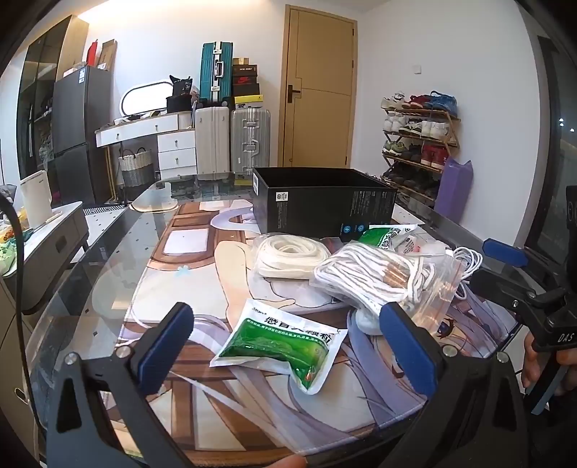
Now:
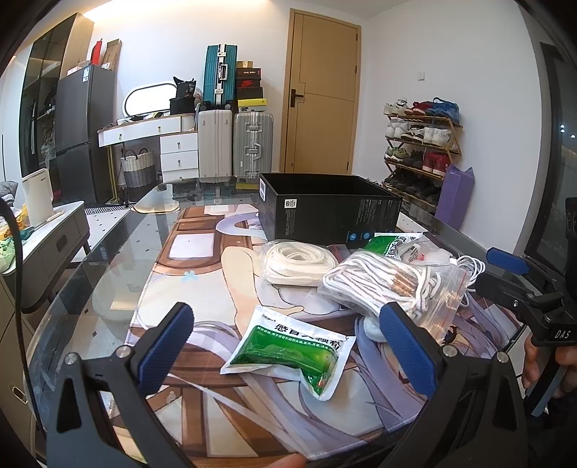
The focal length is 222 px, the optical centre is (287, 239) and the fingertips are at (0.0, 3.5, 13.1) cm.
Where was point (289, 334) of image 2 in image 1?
[279, 327]
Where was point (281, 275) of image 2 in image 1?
[272, 268]
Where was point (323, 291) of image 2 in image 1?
[315, 283]
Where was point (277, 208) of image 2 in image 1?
[269, 201]
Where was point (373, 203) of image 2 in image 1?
[367, 195]
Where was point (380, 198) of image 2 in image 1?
[374, 190]
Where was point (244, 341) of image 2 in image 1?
[234, 334]
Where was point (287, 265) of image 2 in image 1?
[280, 258]
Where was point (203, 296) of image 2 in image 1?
[195, 291]
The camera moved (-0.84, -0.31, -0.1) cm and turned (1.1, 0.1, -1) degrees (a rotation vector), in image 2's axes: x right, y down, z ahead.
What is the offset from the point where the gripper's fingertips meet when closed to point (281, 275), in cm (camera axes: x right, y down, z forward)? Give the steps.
In image 1: (272, 268)
Lens distortion: small
Without the rotation = (272, 268) rotated by (-1.1, -0.1, 1) degrees = (271, 272)
Shift in x = 271 - 281 = -10 px
Pixels from centre = 271 - 287 = -16 px
Depth = (focal length * move right - pixels from centre * move ahead) / shift = (222 * (-0.84) - (-16) * (-0.1)) / (-10) = (-186.48 - 1.6) / (-10) = -188.08 / (-10) = 18.8 cm
Right of the camera = (x - centre x) * depth / focal length = (281 - 287) * 18.8 / 222 = -0.5 cm
Down from the camera = (y - centre y) * depth / focal length = (275 - 239) * 18.8 / 222 = 3.0 cm
From the fingertips = (right, down, depth) - fingertips = (-0.5, 3.0, 18.8) - (0.0, 3.5, 13.1) = (-0.5, -0.5, 5.7) cm
If I closed now, would that point be between the fingertips? no
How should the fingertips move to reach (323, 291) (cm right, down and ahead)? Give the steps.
In image 1: (315, 283)
Lens distortion: small
Without the rotation = (315, 283) rotated by (-1.1, -0.1, 1) degrees = (314, 288)
Shift in x = 314 - 323 = -9 px, too small to triangulate
Depth: about 18.2 cm
Right of the camera: about 3.1 cm
Down from the camera: about 4.4 cm
From the fingertips = (right, down, depth) - fingertips = (3.1, 4.4, 18.2) - (0.0, 3.5, 13.1) = (3.1, 0.9, 5.1) cm
If I closed now, would that point be between the fingertips? no
